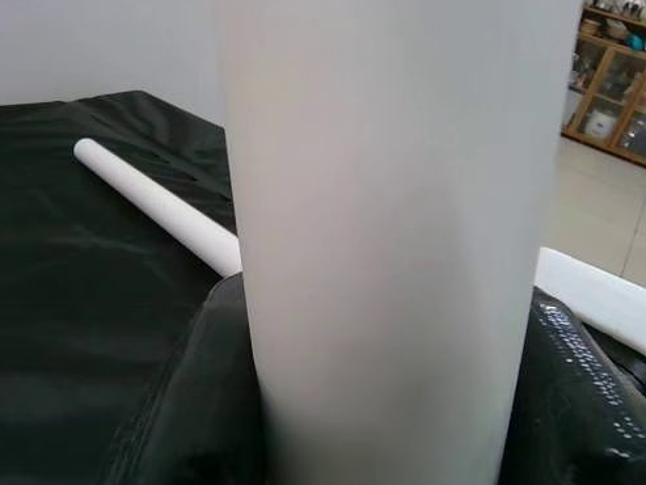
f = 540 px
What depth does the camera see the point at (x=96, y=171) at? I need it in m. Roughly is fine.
0.52 meters
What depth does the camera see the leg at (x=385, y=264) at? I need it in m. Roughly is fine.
0.05 meters
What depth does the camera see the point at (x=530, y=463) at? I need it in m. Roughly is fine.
0.06 meters
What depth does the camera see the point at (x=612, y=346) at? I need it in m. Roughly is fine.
0.10 meters
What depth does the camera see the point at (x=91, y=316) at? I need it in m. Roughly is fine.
0.37 meters
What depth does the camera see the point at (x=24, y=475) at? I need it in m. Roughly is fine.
0.26 meters
